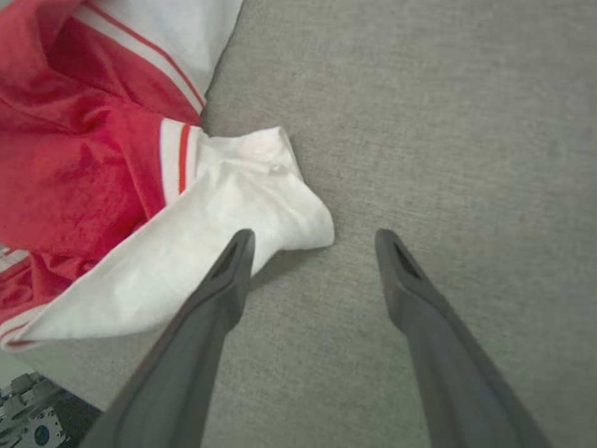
Prompt: Checking: how far is the garment at (56, 168) from my camera right now?
Response: Approx. 13.5cm.

Prompt: Checking: how far is the surface at (229, 140) from my camera right now?
Response: Approx. 15.6cm.

Prompt: Guess how far the surface at (72, 203) is from the lens.
Response: Approx. 14.1cm.

Prompt: How far does the surface at (328, 331) lie from the point of view of this shot?
Response: Approx. 14.6cm.

Prompt: Can you estimate how far the garment at (56, 168) is from the surface at (72, 203)?
Response: Approx. 1.6cm.

Prompt: How far would I have to move to get from the surface at (266, 273) to the surface at (239, 227) in a straight line?
Response: Approx. 3.7cm.

Prompt: Tell me how far into the scene the surface at (239, 227) sits, measured from the camera.
Response: Approx. 13.0cm.

